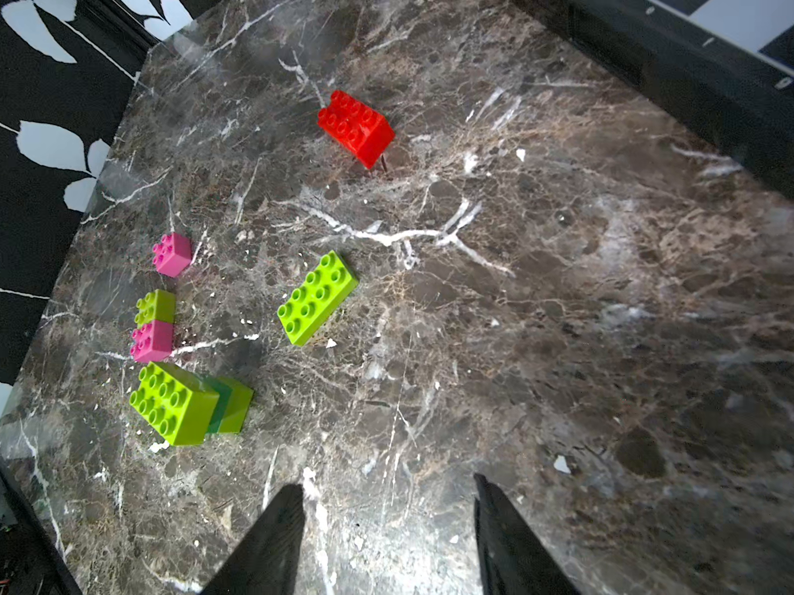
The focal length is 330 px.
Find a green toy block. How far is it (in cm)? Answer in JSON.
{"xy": [331, 281], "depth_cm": 23.2}
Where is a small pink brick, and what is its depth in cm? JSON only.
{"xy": [172, 253], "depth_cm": 34.7}
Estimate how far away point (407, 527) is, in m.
0.17
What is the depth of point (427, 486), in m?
0.18
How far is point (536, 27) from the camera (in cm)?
21.7
